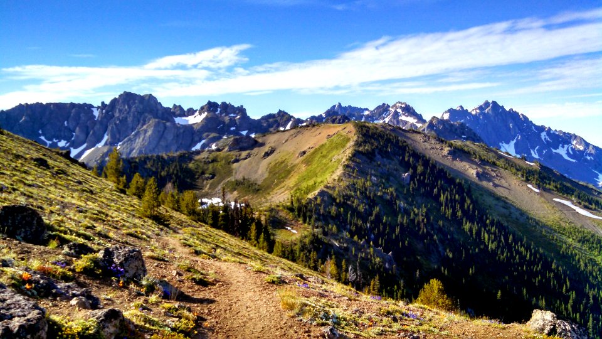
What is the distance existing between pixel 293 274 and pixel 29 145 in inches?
3019

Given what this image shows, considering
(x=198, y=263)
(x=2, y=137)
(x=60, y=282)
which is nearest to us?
(x=60, y=282)

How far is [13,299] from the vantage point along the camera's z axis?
375 inches

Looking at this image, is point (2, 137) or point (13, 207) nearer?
point (13, 207)

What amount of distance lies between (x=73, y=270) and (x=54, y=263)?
1.02 m

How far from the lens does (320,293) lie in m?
23.1

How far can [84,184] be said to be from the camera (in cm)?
5616

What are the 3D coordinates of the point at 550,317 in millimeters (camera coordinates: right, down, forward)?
(15541, 9207, 19516)

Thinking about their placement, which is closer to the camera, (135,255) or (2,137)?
(135,255)

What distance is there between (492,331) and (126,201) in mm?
61095

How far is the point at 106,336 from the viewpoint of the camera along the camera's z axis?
10117mm

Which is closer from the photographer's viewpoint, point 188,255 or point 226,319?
point 226,319

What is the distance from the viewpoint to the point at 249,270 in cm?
2603

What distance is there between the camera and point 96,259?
56.4 feet

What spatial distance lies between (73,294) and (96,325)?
3.72 metres

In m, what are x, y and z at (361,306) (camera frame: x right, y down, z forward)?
(4.16, 9.37, 21.52)

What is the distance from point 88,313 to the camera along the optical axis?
35.7 ft

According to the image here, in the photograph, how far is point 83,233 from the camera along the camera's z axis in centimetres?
2366

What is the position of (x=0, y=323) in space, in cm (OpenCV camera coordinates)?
(-774, 397, 808)

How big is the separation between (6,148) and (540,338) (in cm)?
7910

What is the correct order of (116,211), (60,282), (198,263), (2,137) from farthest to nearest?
(2,137)
(116,211)
(198,263)
(60,282)

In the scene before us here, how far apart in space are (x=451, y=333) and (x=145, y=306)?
16.4m

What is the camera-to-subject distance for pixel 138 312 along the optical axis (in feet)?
42.7
